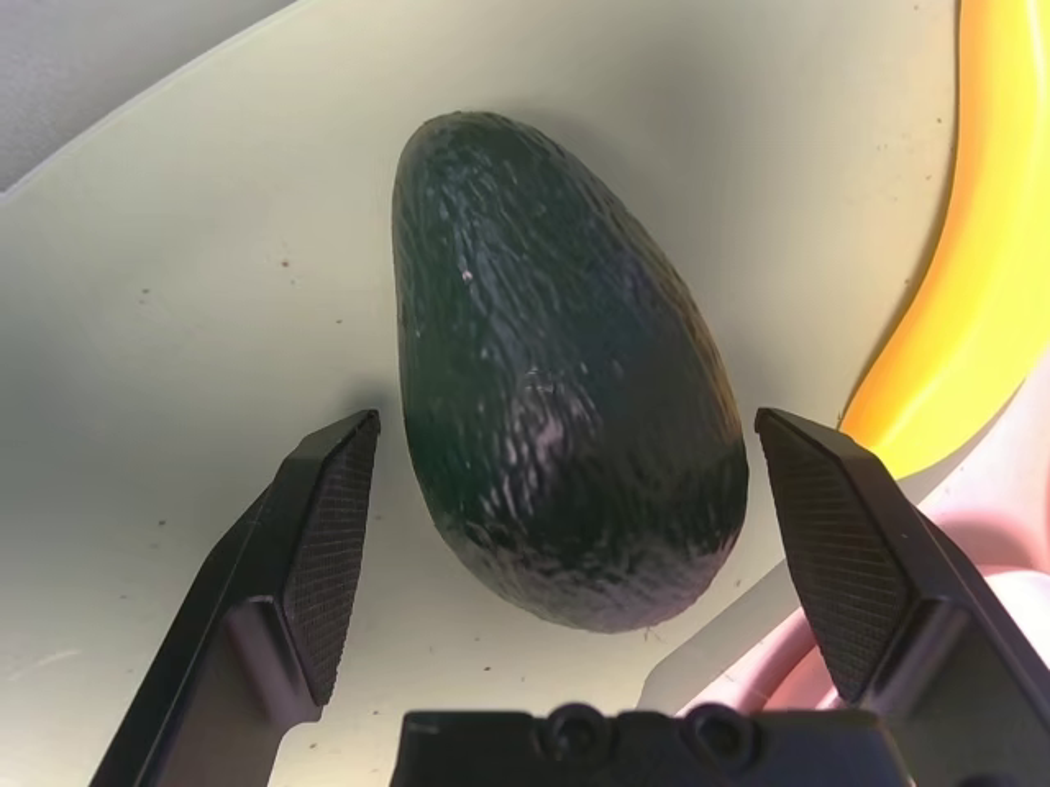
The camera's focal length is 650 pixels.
Of the avocado and the banana, the shallower in depth is the avocado.
Width-wise, the avocado comes in at 5.4 centimeters.
In real life, the avocado is about 9.2 centimeters long.
The direct distance between the avocado and the banana works out to 15.2 centimeters.
